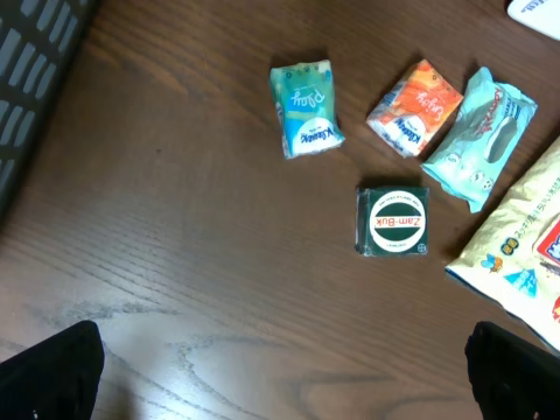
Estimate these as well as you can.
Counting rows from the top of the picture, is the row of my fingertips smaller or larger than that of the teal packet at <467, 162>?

The row number is larger for the fingertips.

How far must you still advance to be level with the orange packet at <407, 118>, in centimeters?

Roughly 26.2 centimeters ahead of the tips.

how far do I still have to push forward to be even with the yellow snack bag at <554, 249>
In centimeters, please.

22.4 centimeters.

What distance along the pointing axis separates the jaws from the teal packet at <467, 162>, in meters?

Roughly 0.254 meters ahead of the tips.

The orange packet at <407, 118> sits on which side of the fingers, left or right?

Right, I think.

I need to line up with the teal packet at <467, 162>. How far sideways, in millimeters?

Estimate: 167 millimeters to the right.

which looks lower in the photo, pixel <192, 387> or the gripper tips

Pixel <192, 387> is lower in the photo.

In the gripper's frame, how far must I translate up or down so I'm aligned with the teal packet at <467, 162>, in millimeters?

For the arm to point straight at the teal packet at <467, 162>, its up/down shift in the gripper's own frame is 38 millimeters down.

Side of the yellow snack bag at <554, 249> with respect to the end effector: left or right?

right

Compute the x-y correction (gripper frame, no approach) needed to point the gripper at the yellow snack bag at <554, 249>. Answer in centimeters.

It's 25.1 centimeters to the right and 11.1 centimeters down in the gripper's frame.

